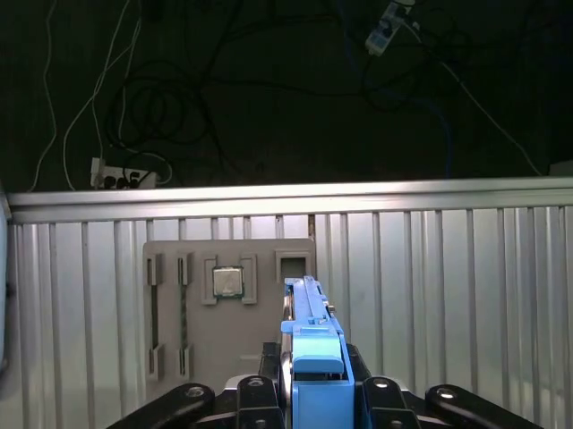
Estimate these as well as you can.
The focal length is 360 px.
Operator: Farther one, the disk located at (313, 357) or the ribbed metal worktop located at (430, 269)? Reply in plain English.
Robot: That's the ribbed metal worktop.
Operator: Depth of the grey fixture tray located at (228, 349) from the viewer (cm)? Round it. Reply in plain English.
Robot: The depth is 43 centimetres.
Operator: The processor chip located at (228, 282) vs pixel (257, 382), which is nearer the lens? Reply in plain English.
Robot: It's pixel (257, 382).
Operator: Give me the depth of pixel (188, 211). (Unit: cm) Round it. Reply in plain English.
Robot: Maybe 44 centimetres.
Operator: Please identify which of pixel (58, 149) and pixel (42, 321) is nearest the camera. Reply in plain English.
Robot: The nearer one is pixel (42, 321).
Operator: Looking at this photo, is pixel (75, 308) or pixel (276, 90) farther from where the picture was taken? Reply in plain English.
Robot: The farther one is pixel (276, 90).
